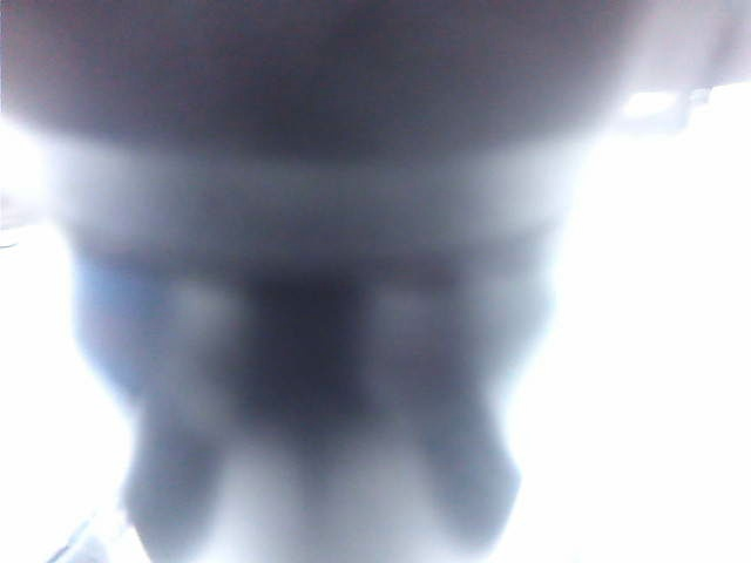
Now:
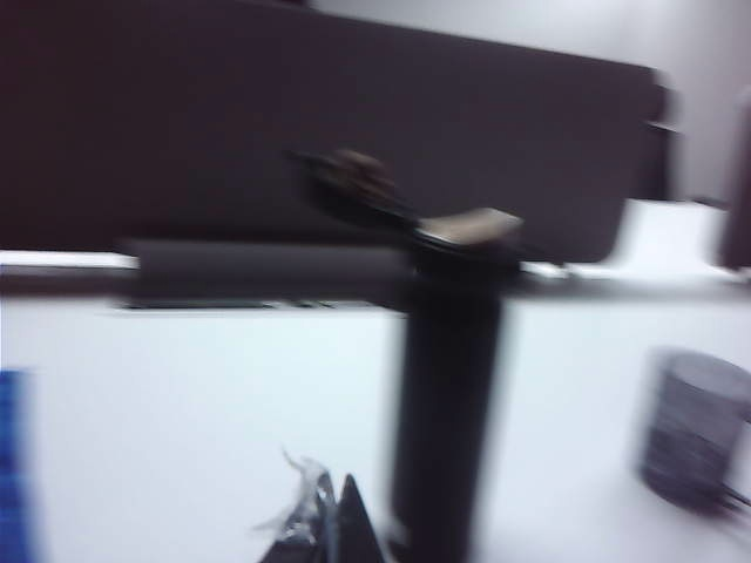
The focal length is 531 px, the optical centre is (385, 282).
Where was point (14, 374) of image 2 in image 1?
out of view
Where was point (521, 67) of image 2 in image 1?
out of view
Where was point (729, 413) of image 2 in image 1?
out of view
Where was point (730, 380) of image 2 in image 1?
out of view
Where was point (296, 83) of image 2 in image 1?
out of view
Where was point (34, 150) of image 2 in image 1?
out of view
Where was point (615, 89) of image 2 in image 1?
out of view
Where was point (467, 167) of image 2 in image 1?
out of view
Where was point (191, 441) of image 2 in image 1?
out of view
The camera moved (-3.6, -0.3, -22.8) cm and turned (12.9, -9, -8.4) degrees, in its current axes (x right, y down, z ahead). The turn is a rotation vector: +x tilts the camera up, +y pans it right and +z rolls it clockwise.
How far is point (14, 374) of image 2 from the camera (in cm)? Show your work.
Match in image 1: out of view, so can't triangulate
Estimated depth ≈ 46.4 cm
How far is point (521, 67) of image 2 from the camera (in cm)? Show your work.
Match in image 1: out of view, so can't triangulate
Estimated depth ≈ 75.9 cm
